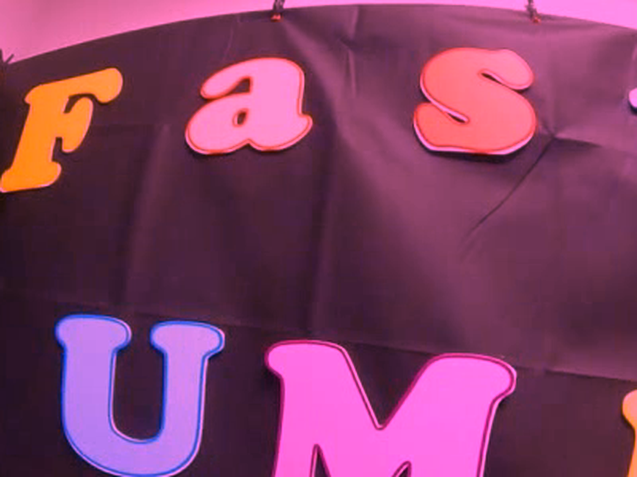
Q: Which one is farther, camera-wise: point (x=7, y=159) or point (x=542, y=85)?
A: point (x=7, y=159)
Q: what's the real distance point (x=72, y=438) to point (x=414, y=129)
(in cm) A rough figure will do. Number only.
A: 89
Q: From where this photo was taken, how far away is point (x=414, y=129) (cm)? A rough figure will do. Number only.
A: 84
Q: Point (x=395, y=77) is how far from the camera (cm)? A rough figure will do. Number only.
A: 88
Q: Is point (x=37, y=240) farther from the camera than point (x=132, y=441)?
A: Yes.
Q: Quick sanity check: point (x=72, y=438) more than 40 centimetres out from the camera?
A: Yes.
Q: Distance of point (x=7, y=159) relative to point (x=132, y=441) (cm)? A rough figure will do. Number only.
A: 87
